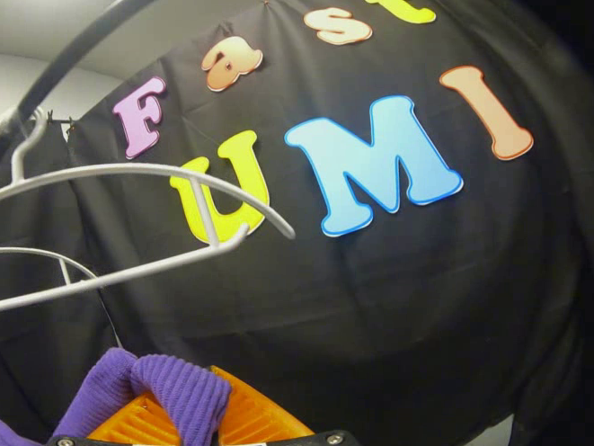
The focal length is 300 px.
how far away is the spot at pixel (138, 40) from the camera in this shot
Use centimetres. ~172.8 cm
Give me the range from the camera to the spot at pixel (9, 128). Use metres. ~0.137 m
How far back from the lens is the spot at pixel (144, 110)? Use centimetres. ~89.1 cm
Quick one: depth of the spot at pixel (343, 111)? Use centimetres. ~65.1 cm
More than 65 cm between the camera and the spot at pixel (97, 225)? Yes
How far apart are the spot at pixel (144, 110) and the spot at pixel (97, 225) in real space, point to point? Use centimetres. ~53.4 cm
